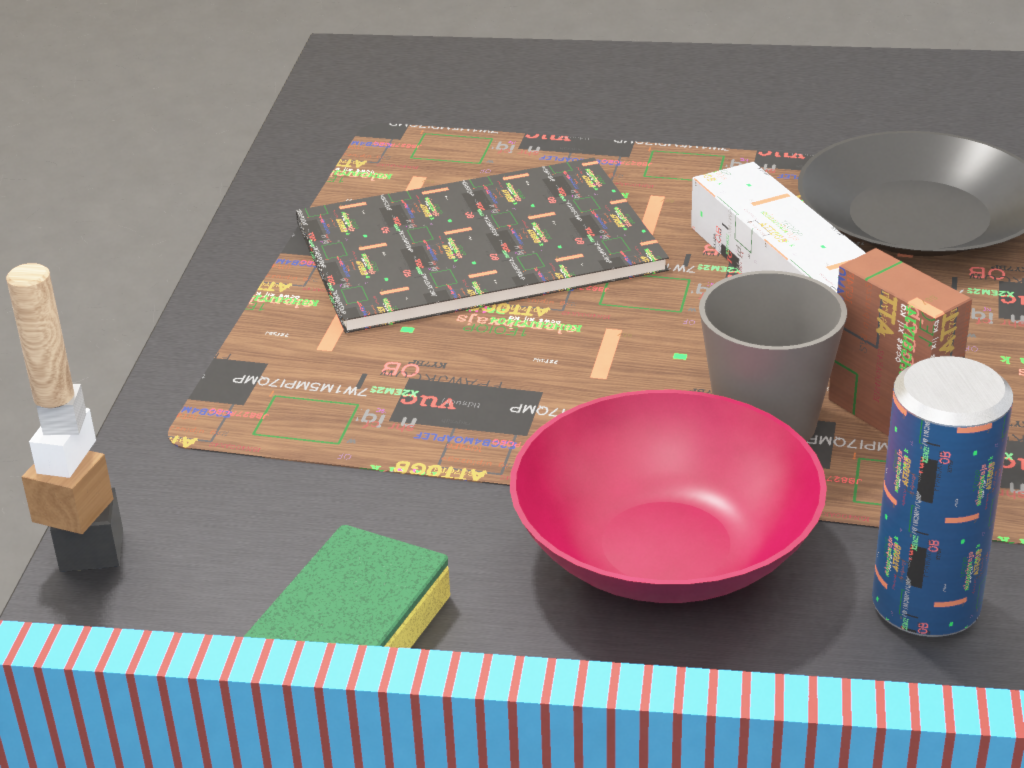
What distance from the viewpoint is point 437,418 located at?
104.6cm

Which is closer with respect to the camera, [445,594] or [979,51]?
[445,594]

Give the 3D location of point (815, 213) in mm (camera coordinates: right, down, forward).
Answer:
(191, -107, 1147)

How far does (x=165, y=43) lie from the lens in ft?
10.239

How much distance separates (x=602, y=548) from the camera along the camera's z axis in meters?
0.940

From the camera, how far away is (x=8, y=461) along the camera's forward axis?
2.155 metres

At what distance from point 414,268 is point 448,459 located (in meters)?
0.191

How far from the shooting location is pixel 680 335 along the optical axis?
3.635 feet

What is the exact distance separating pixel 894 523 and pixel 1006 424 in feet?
0.240

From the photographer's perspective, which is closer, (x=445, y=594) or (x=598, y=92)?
(x=445, y=594)

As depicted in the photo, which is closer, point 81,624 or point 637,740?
point 637,740

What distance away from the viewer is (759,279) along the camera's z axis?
3.344ft

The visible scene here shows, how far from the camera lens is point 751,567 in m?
0.863

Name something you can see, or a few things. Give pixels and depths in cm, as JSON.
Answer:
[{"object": "cup", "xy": [773, 322], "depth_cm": 103.0}, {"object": "block", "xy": [69, 495], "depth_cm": 91.0}]

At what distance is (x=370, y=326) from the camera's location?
1.126m

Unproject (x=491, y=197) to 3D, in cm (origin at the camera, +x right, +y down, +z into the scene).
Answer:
(-1.4, -12.6, 123.6)

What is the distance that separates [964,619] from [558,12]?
2421 millimetres

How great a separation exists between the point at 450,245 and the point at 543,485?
0.281 m
